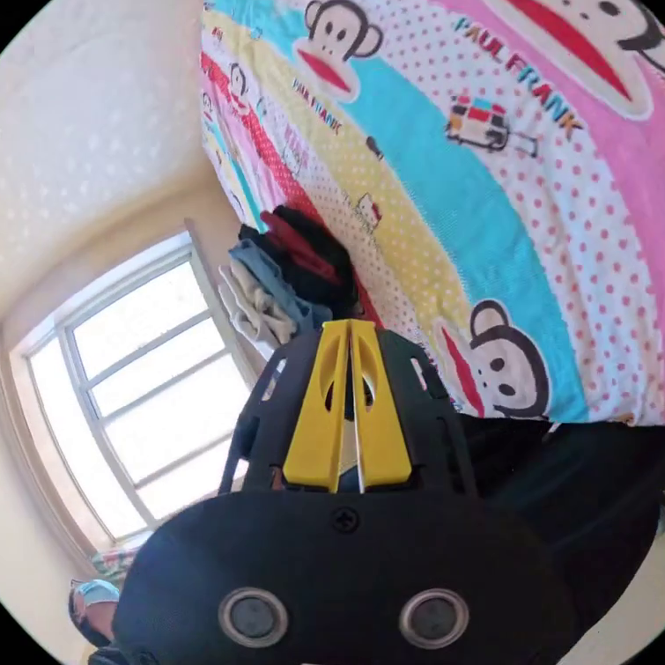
Question: For the log: distance between point column 375, row 314 and point column 439, row 293 in inches?
Answer: 4.5

Question: How much more distant from the viewpoint is point column 358, row 252 than point column 439, row 293 in inches?
Answer: 2.8

Question: How far away from the viewer does point column 382, row 310 sit in inches?
Answer: 10.5

Question: For this image, is the camera closer to point column 375, row 314 or not, when compared with point column 349, row 224? (Y/N)
Answer: N

Question: Estimate the distance from the camera to point column 343, row 241. In inches, please.
Answer: 10.5

